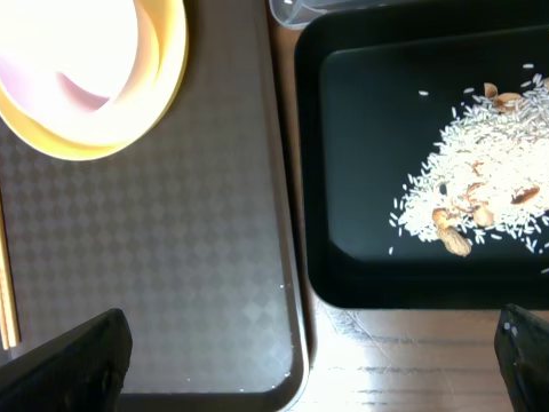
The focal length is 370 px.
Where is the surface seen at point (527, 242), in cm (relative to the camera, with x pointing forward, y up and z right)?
(23.7, -2.5, 17.2)

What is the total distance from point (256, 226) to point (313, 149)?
74mm

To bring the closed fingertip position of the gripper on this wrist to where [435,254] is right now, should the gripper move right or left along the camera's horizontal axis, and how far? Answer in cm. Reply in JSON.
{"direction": "right", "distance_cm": 10.7}

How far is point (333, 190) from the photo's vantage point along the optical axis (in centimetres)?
27.3

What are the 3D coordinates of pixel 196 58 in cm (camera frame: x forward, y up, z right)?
(29.4, 11.4, -6.0)

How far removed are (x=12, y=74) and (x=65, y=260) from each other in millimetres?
160

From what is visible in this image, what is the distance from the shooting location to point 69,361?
79 mm

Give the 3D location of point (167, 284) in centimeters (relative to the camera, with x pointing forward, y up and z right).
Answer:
(31.6, -6.5, -8.8)

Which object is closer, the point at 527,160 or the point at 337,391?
the point at 527,160

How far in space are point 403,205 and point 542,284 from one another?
0.349 ft

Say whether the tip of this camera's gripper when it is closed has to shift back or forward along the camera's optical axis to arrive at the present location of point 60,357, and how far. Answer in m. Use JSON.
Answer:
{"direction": "back", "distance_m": 0.018}

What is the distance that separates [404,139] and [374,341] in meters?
0.151

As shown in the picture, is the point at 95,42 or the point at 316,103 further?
the point at 95,42

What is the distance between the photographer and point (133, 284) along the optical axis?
0.325 m

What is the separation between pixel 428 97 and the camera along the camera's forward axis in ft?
0.815

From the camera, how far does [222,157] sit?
0.294 metres

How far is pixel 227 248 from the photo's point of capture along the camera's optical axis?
29.8 centimetres

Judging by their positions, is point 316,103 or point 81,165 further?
point 81,165

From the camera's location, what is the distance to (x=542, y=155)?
22.9 cm

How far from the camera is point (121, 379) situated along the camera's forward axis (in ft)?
0.325

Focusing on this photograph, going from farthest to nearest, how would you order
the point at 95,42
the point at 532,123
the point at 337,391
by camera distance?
the point at 95,42, the point at 337,391, the point at 532,123

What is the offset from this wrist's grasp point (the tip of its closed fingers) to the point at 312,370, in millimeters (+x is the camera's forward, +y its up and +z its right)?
(195, -94, 23)

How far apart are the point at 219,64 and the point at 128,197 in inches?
5.19

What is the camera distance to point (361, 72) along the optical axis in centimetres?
26.0

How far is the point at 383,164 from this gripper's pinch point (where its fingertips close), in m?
0.191

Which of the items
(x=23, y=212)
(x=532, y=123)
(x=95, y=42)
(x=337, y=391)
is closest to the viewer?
(x=532, y=123)

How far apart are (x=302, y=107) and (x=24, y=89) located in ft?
0.778
